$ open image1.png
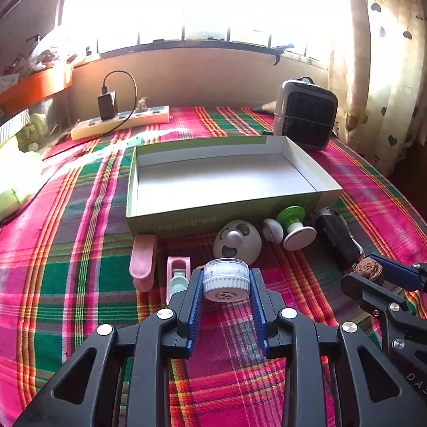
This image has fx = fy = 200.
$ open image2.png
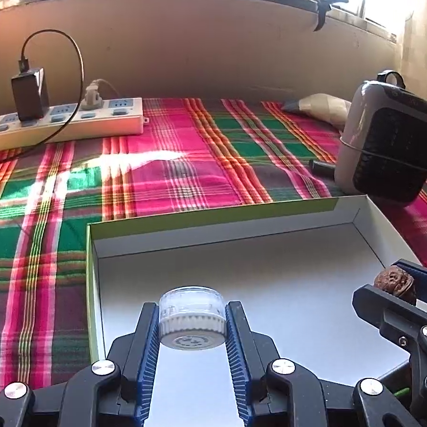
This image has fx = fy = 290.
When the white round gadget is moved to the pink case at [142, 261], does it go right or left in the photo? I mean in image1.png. left
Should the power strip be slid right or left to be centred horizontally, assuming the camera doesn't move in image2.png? right
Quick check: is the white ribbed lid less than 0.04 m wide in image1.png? yes
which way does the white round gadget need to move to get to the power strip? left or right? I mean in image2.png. left
